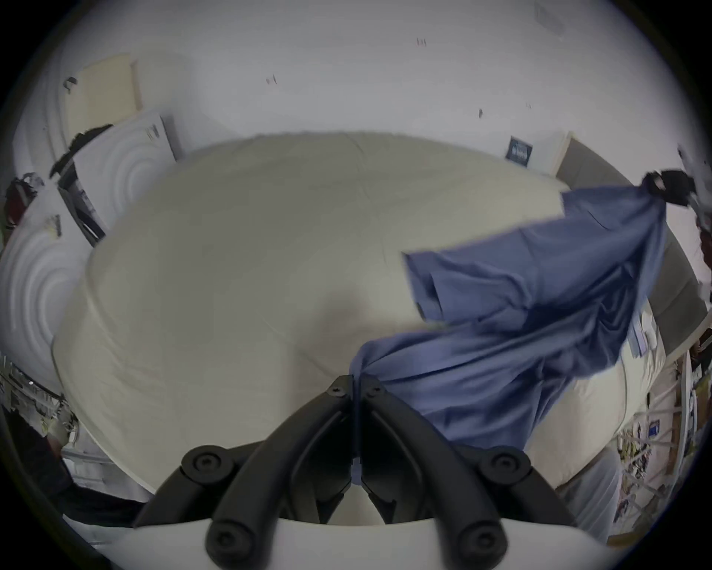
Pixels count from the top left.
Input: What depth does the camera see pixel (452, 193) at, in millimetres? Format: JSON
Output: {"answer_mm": 459}
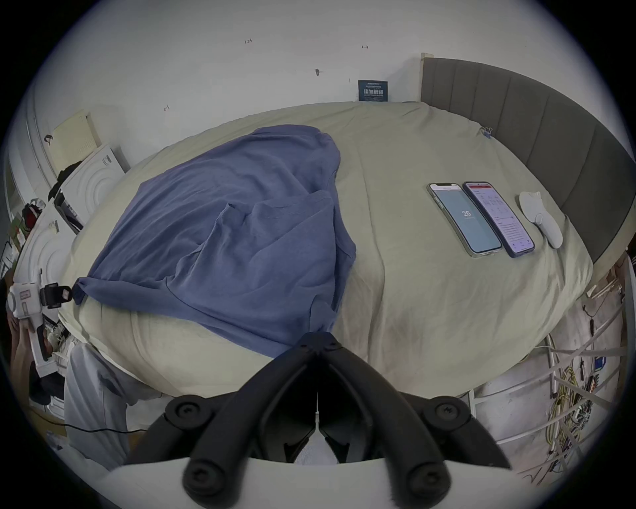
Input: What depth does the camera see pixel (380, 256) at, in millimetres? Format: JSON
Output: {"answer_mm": 202}
